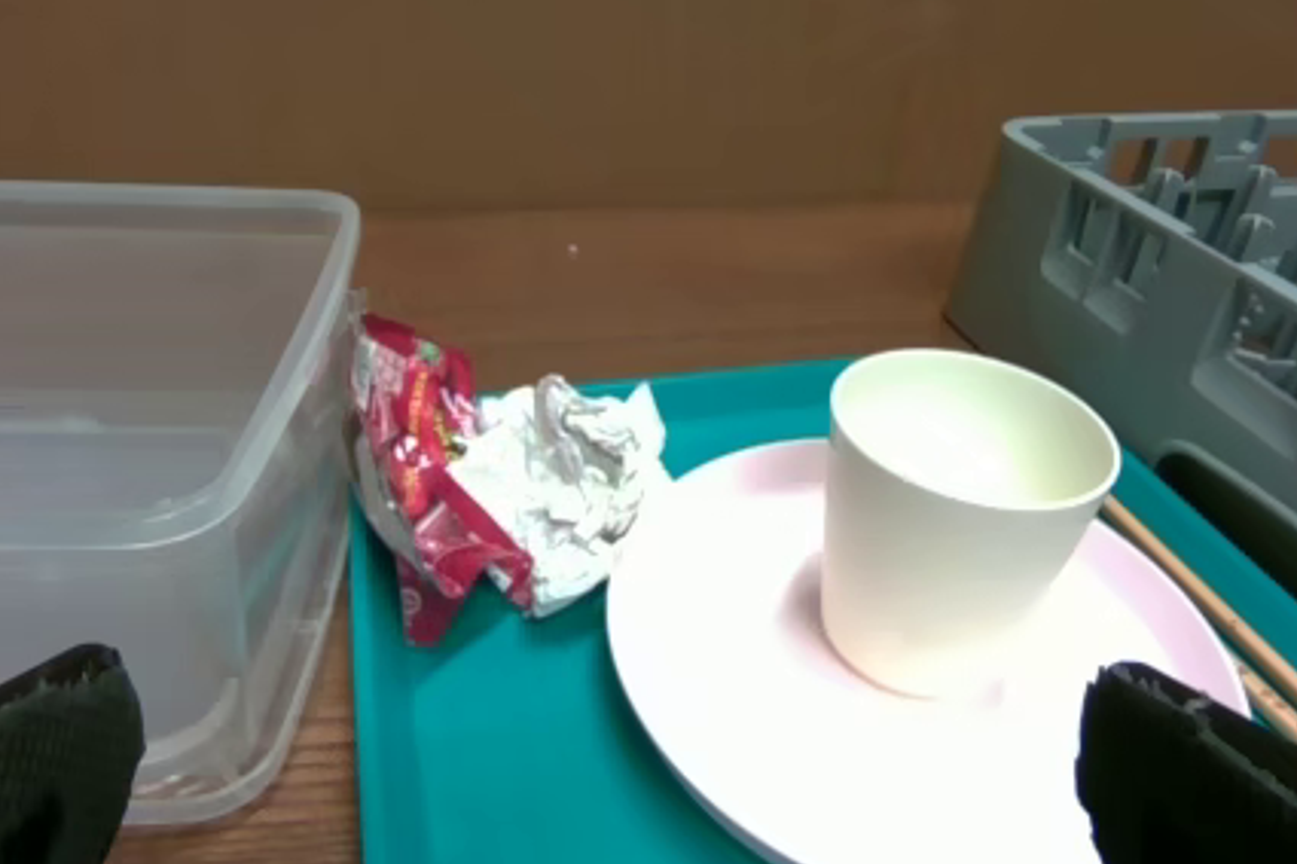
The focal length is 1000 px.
If the teal tray at pixel (526,801) were picked up and set down at the round white plate at pixel (904,795), which way would it have moved across the image: left or right?
a) right
b) left
a
I need the round white plate at pixel (904,795) at the red wrapper. Do I move it left or right in the picture?
a) right
b) left
b
Is the red wrapper to the left or right of the cup in the image?
a) right
b) left
b
Is the measured width of the cup below 10 centimeters?
a) No
b) Yes
b
If the robot picked up the red wrapper and carried it over to the teal tray at pixel (526,801), would it move up or down in the image?
a) up
b) down
b
Which way in the image, up or down, should the robot move the cup to put it at the teal tray at pixel (526,801)?
a) up
b) down
b
As seen in the frame, should the round white plate at pixel (904,795) be carried up or down to reach the cup?
a) down
b) up
b
